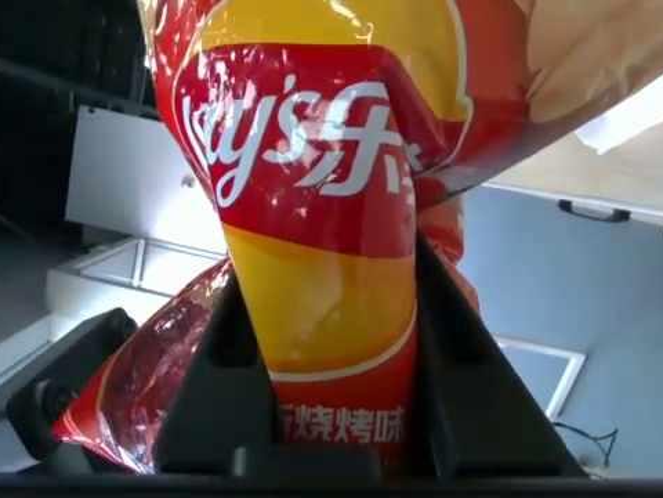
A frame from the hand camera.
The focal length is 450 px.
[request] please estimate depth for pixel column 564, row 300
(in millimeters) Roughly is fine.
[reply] 1938 millimetres
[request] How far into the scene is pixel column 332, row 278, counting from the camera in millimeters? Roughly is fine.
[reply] 70 millimetres
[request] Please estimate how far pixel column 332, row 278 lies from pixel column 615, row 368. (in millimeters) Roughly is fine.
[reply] 1850 millimetres
